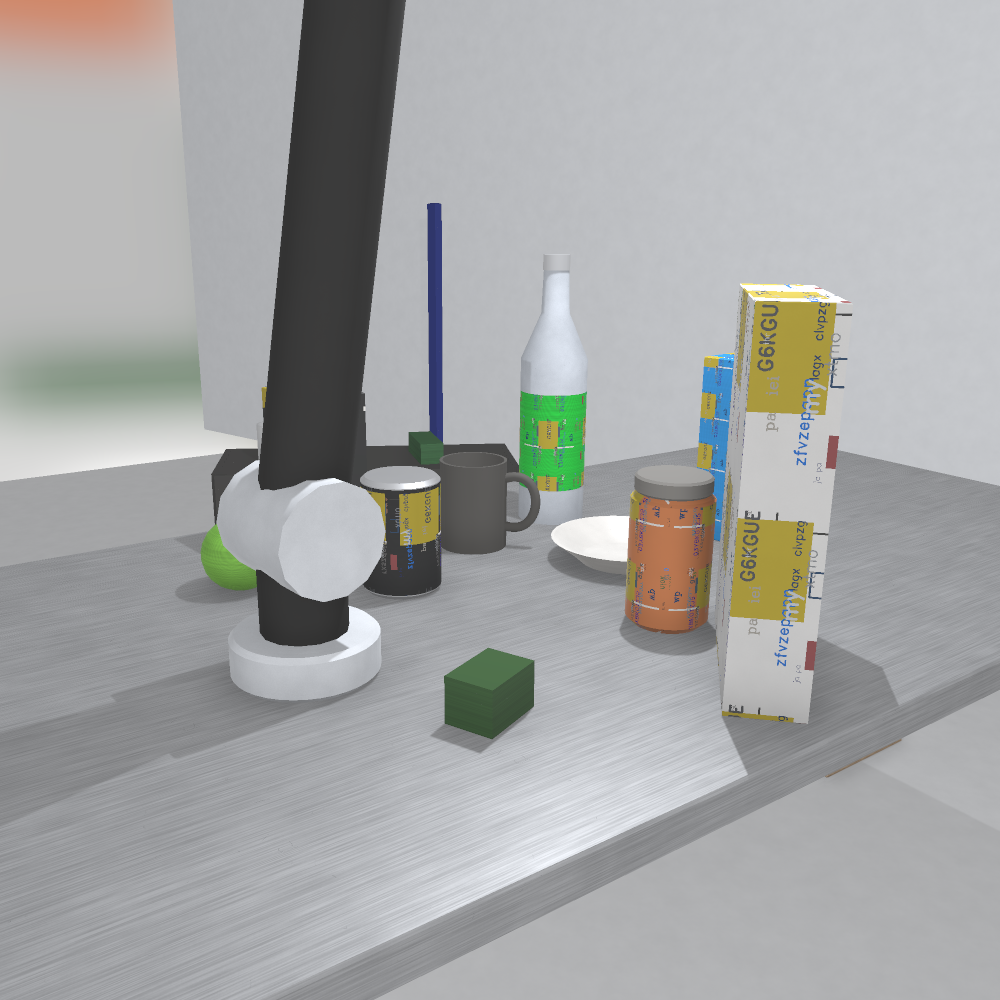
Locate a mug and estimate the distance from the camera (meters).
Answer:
(479, 502), 1.001 meters

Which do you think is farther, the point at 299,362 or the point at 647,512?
the point at 647,512

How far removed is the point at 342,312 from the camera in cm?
66.6

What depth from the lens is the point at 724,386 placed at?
102.5cm

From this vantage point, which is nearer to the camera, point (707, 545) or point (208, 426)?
point (707, 545)

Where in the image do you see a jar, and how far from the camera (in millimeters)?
(670,548), 797 millimeters

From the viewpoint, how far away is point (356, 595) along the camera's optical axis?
90.1 cm

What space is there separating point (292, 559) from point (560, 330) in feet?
1.679

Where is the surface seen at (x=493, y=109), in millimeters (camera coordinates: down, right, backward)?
(-1754, -29, -4368)

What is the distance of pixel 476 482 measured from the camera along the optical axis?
994 millimetres

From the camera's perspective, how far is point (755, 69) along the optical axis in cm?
363.5

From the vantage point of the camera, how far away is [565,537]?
1.021 meters

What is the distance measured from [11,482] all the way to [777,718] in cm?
498.0

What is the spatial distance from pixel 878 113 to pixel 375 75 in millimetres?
3289

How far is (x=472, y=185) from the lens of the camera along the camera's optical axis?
4.526 m

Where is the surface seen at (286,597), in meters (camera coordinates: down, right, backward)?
(0.070, -0.154, -0.699)

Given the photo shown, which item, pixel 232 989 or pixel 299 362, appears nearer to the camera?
pixel 232 989

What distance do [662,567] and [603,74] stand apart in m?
3.694

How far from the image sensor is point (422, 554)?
0.884 m
